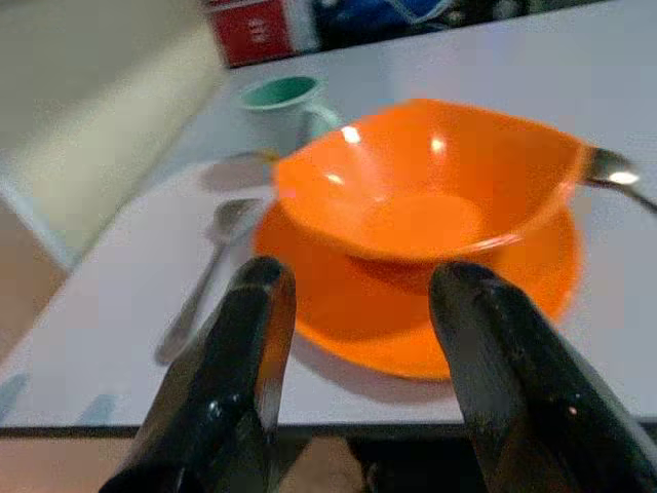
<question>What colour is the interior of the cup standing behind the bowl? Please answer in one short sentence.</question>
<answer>The interior of the cup is green.</answer>
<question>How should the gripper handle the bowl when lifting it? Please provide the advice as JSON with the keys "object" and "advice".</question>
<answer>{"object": "bowl", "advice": "Grasp the rim firmly but gently, keep the bowl level, and lift it slowly, since its glossy surface may be slippery."}</answer>
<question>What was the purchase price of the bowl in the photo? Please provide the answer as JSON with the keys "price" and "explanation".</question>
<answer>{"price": null, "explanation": "The purchase price of the bowl cannot be determined from the photo."}</answer>
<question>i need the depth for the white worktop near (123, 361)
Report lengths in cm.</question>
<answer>It's 28.1 centimeters away.</answer>
